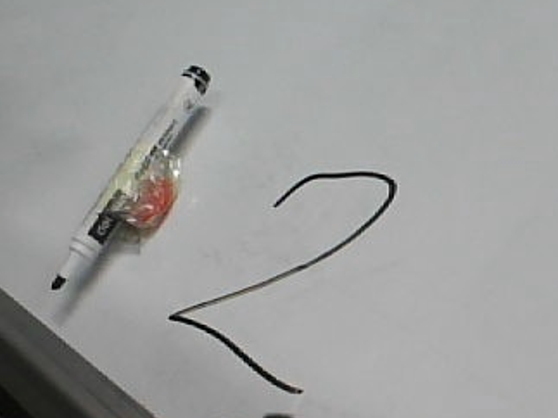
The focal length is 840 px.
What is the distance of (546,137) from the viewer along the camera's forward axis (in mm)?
349

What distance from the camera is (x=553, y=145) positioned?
13.60 inches

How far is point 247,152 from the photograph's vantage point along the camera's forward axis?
43.0 centimetres

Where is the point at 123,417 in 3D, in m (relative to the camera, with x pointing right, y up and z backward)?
(-0.068, -0.091, -0.364)

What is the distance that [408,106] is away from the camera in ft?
1.30

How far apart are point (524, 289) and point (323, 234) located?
95mm

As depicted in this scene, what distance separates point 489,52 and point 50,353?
0.25 metres

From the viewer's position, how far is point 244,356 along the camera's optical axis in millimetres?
356

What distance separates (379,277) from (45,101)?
0.979ft

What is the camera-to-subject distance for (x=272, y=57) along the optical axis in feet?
1.52

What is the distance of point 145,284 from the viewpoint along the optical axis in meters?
0.41

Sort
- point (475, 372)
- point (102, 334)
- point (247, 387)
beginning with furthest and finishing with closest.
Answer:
point (102, 334) > point (247, 387) > point (475, 372)

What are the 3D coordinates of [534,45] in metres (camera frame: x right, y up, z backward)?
(0.112, 0.071, -0.381)

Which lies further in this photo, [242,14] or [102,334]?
[242,14]

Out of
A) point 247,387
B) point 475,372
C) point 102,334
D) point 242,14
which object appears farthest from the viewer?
point 242,14

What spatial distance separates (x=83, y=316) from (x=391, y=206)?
164 millimetres

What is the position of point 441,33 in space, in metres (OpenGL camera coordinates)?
(0.078, 0.084, -0.413)

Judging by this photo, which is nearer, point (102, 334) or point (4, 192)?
point (102, 334)

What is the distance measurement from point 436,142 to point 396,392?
118 millimetres

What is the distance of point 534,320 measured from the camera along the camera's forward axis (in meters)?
0.30

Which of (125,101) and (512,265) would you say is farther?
(125,101)

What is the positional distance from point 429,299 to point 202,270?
0.12 meters

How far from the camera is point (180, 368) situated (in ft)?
1.21
